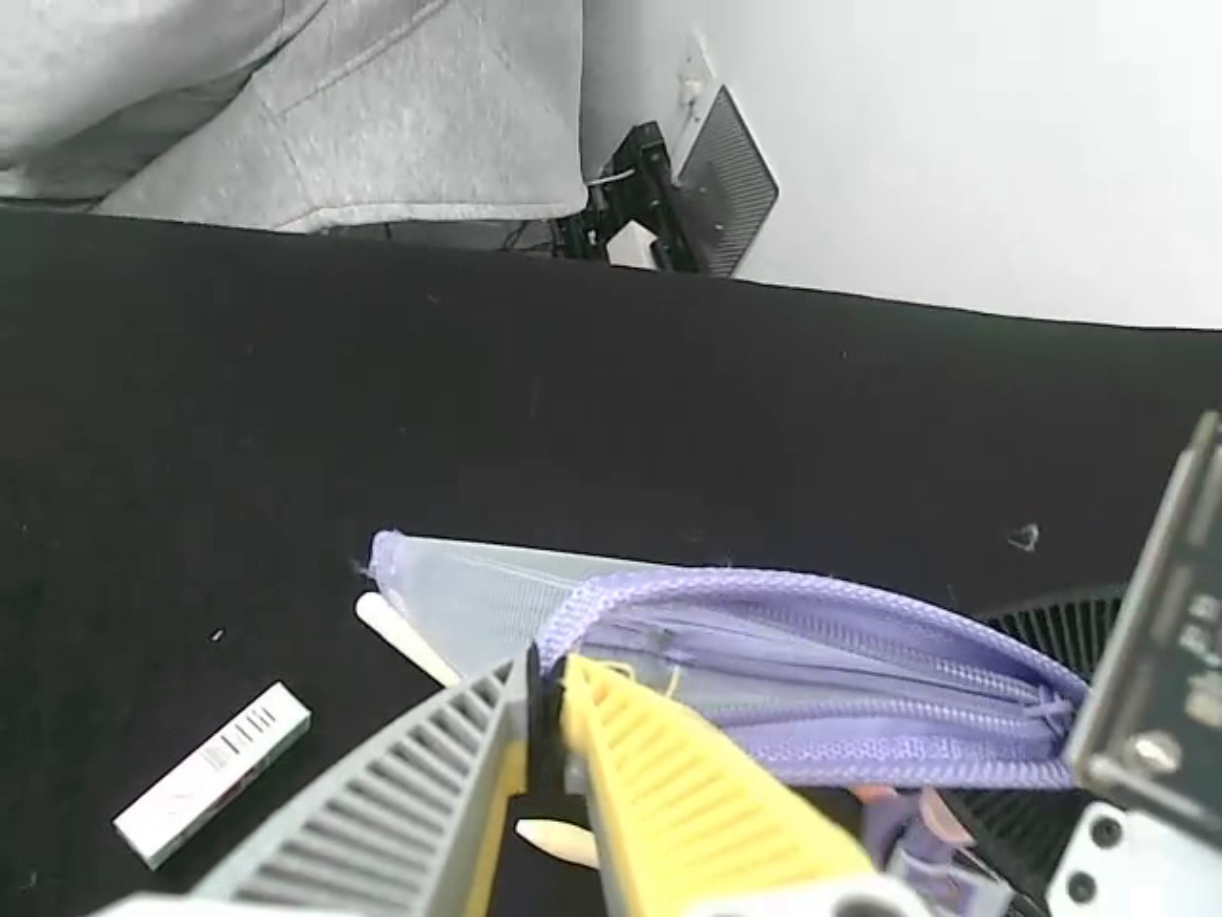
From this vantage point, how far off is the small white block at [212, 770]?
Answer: Estimated at 26.8cm.
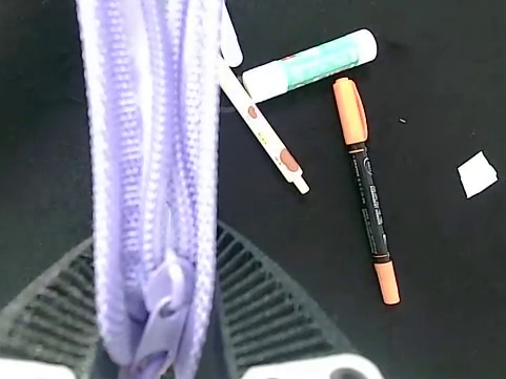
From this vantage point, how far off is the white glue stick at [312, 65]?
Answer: Estimated at 27.9cm.
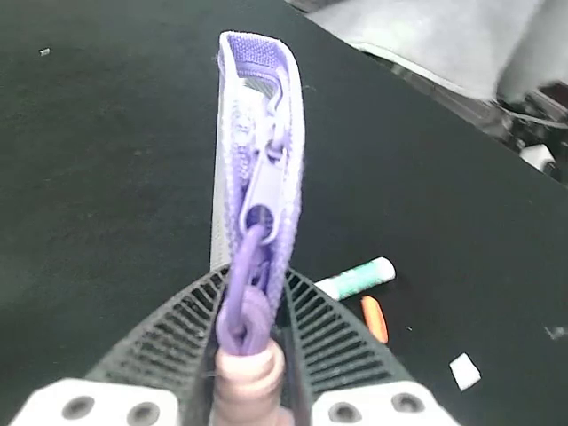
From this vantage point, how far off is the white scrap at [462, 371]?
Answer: Estimated at 35.9cm.
